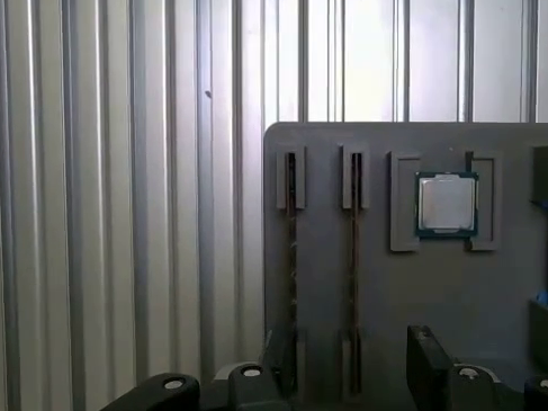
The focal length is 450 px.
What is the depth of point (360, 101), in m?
0.27
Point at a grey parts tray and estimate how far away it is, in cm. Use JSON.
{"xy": [468, 287], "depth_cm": 26.7}
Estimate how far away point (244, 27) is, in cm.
26.6
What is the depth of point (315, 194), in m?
0.26
